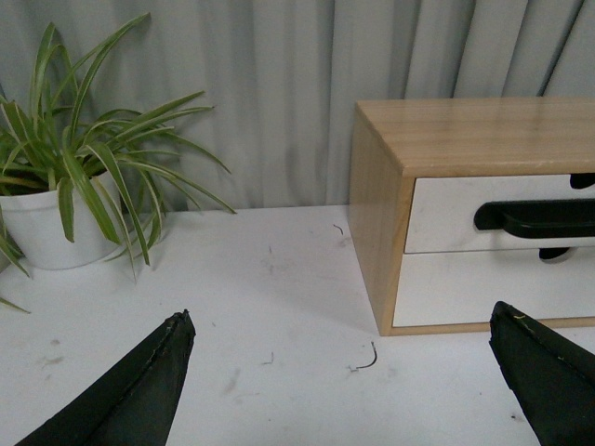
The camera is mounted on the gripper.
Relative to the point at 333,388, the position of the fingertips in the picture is higher.
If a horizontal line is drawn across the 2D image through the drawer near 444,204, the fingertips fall below it.
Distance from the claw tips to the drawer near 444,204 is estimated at 10.5 in.
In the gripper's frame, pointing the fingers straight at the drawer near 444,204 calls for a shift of 4.9 in right and 3.1 in down.
